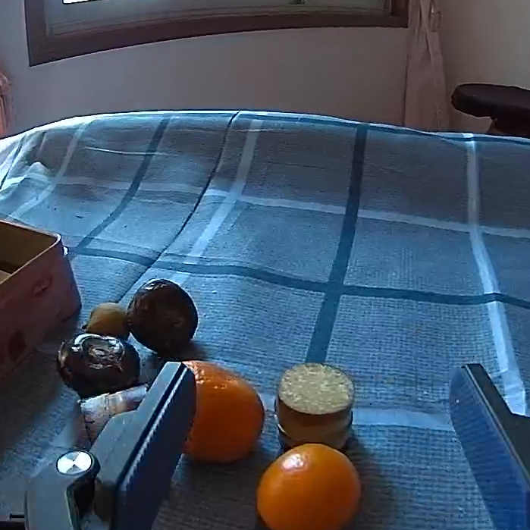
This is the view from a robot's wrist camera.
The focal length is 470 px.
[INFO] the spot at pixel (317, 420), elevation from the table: 2.4 centimeters.
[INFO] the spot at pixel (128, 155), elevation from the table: 3.2 centimeters.
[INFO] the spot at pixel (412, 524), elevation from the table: 0.0 centimeters.
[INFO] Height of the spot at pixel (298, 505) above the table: 2.3 centimeters.
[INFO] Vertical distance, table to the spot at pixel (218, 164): 2.6 centimeters.
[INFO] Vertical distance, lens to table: 17.3 centimeters.
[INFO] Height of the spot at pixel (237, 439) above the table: 2.2 centimeters.
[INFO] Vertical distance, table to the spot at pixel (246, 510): 0.0 centimeters.
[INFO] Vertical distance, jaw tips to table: 7.7 centimeters.
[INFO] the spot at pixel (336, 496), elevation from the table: 2.4 centimeters.
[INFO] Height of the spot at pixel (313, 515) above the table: 2.1 centimeters.
